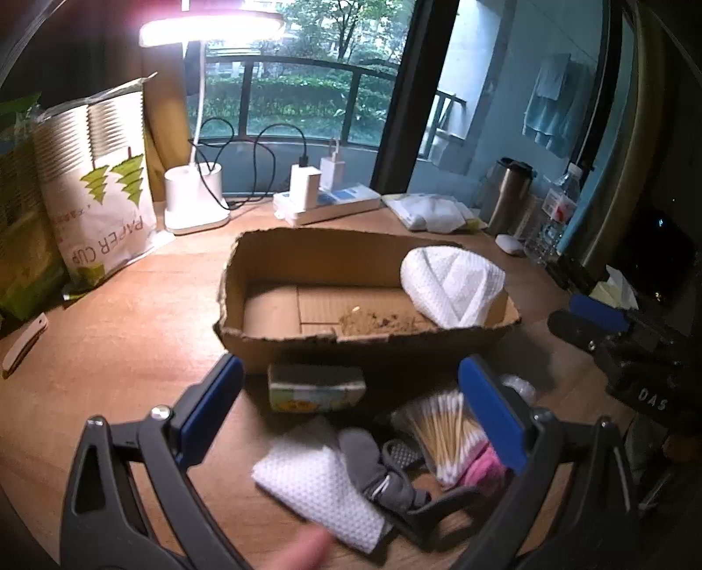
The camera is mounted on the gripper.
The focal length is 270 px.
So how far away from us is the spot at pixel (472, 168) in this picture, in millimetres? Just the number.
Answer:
2044
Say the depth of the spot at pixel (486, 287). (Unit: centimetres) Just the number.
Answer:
24.0
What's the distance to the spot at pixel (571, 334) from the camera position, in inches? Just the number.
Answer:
5.0
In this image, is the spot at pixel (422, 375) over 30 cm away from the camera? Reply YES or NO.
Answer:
NO.
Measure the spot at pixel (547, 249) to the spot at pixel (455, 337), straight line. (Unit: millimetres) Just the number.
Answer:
422
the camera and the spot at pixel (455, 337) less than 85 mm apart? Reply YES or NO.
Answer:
NO.
